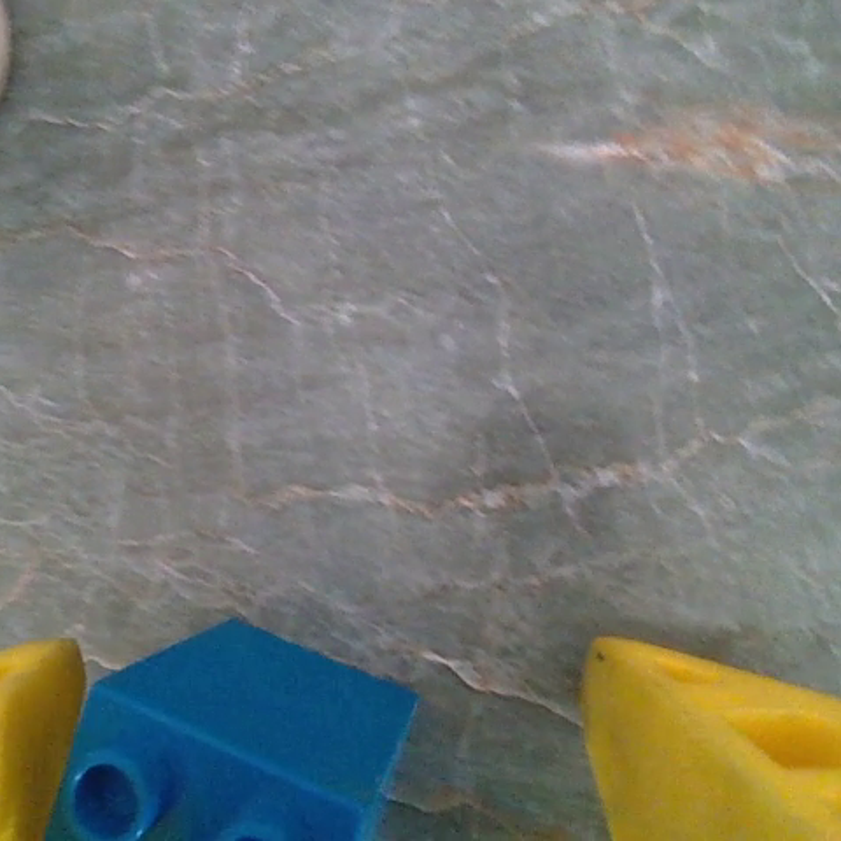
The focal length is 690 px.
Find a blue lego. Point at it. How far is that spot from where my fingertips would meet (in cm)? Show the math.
Where the fingertips would meet: pixel (335, 672), depth ~ 9.3 cm
Blue lego: pixel (230, 736), depth ~ 7.2 cm
Forward = object depth - fingertip depth = 7.2 - 9.3 = -2.1 cm
Right of the fingertips ~ -1.1 cm
Down from the fingertips ~ -0.1 cm
Distance = sqrt(forward**2 + right**2 + down**2) = sqrt((-2.1)**2 + (-1.1)**2 + (-0.1)**2) = 2.4 cm
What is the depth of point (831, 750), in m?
0.068
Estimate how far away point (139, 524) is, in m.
0.115
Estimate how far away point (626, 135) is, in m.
0.101
